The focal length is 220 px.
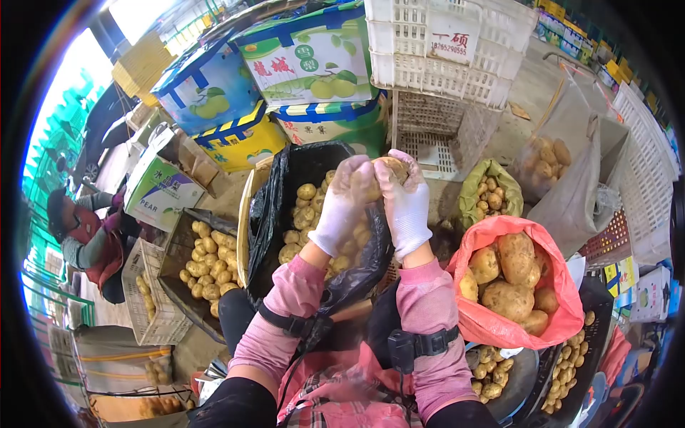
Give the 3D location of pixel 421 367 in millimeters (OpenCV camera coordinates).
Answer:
(106, 209, 276)

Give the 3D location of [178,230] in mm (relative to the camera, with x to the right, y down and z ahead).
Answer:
(-853, -2, 825)

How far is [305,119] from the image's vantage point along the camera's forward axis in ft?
2.530

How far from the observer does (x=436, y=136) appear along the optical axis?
0.987 metres

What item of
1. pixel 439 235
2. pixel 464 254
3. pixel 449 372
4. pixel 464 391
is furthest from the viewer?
pixel 439 235

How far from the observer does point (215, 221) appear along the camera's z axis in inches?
30.17

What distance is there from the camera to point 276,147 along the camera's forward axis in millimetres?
964

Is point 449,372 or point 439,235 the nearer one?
point 449,372

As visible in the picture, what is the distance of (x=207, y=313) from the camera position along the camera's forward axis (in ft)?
2.307

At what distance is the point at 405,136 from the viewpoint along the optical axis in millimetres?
1005

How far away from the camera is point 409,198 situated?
28.5 cm

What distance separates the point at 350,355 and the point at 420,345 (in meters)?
0.396

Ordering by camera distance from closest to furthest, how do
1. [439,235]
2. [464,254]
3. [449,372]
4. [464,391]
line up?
[464,391], [449,372], [464,254], [439,235]

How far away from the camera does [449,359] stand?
258 millimetres

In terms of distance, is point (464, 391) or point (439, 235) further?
point (439, 235)

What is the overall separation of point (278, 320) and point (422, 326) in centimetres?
21.3

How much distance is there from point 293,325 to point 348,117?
0.711 m

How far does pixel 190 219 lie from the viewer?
89.4cm

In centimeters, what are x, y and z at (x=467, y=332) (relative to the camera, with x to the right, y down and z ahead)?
(23.4, 20.9, 36.8)

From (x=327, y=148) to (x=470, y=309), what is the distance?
0.543 meters

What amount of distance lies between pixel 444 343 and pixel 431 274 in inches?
4.21

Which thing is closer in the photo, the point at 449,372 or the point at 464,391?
the point at 464,391

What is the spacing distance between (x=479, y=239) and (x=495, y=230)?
61 millimetres
